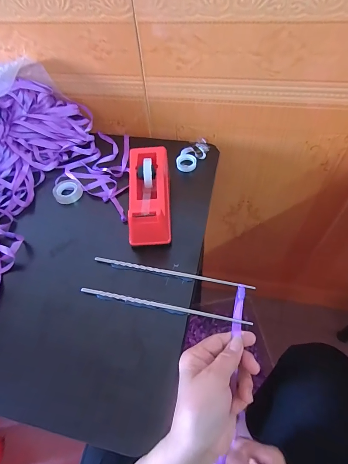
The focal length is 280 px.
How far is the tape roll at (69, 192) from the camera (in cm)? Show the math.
Edges: (52, 192), (83, 192)
True span ~ 5.4 cm
Span in pixels = 83 - 52 = 31 px
Distance = focal length * true span / span in pixels = 280 * 5.4 / 31 = 48.8 cm
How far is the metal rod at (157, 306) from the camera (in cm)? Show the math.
Edges: (80, 290), (252, 325)
True span ~ 22.4 cm
Span in pixels = sqrt((252 - 80)**2 + (325 - 290)**2) = 176 px
Distance = focal length * true span / span in pixels = 280 * 22.4 / 176 = 35.6 cm
